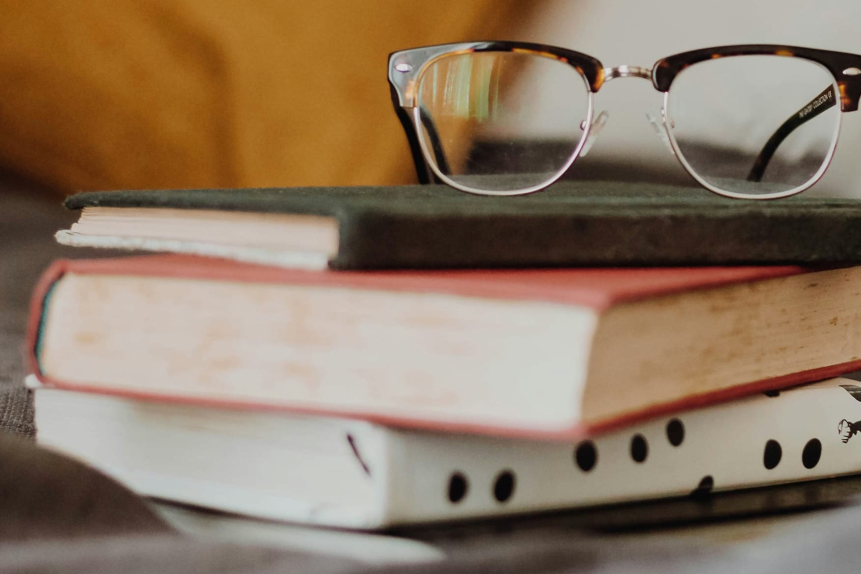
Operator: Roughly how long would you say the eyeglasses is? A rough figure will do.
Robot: 142mm.
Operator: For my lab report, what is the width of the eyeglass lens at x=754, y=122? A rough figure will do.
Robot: 54mm.
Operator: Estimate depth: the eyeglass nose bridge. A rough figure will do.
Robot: 415mm.
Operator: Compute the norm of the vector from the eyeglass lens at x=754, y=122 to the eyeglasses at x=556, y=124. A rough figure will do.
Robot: 71mm.
